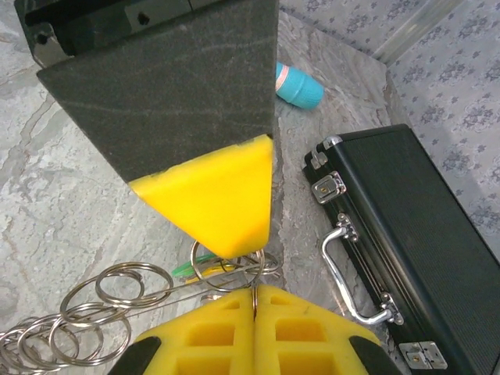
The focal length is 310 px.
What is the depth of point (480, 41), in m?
0.579
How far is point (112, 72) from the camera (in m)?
0.068
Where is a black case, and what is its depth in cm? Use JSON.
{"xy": [422, 234], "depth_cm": 34.5}
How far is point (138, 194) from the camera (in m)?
0.070
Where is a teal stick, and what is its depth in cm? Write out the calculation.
Position in the image: (299, 86)
Edges: (288, 103), (303, 72)
Size in pixels = √((303 − 288)² + (103 − 72)²) = 34 px
Real size ≈ 4.5 cm
Distance = focal length × real size ÷ size in pixels = 310 × 4.5 ÷ 34 = 41.0 cm
